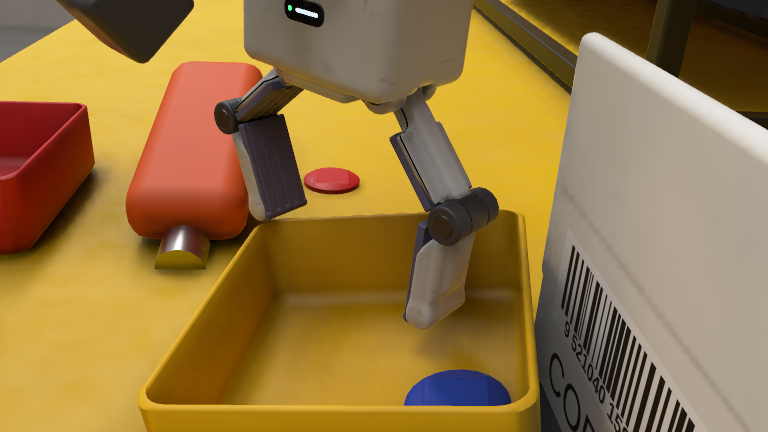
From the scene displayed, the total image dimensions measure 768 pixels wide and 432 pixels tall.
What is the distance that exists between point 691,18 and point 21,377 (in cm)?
49.8

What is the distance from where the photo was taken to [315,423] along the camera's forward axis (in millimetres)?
195

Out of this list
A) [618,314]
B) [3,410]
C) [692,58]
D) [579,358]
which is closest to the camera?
[618,314]

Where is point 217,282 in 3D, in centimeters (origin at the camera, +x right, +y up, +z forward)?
(-6.4, -2.6, 26.8)

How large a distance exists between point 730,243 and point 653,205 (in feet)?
0.112

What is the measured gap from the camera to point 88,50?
77.0cm

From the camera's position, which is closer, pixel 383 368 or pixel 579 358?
pixel 579 358

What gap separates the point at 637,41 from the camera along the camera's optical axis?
97.0 cm

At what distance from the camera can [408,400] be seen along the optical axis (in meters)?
0.248

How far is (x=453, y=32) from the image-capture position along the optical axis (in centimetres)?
24.4

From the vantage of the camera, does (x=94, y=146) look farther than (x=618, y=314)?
Yes

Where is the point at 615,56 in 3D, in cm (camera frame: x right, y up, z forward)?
(6.7, 4.6, 20.0)

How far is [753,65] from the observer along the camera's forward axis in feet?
2.846

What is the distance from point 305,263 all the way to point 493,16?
0.772 metres

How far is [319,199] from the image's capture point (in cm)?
44.7

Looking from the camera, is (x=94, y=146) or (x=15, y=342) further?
(x=94, y=146)

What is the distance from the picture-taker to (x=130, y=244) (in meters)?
0.382

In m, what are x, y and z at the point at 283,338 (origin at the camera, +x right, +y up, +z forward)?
(-0.044, -0.054, 0.303)

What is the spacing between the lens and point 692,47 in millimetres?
951

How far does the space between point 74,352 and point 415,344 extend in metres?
0.146

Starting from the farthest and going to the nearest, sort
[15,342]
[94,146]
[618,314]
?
[94,146] → [15,342] → [618,314]

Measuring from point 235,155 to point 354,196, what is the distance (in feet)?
0.297

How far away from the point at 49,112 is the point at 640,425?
0.418 m
